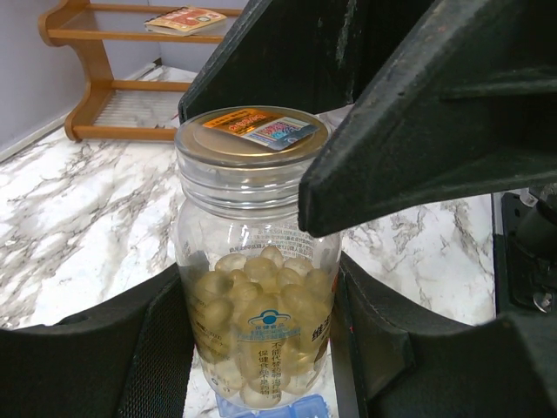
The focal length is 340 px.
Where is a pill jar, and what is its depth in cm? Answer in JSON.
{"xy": [259, 279], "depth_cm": 8.6}
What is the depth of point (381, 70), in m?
0.062
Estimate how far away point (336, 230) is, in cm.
6.3
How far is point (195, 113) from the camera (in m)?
0.098
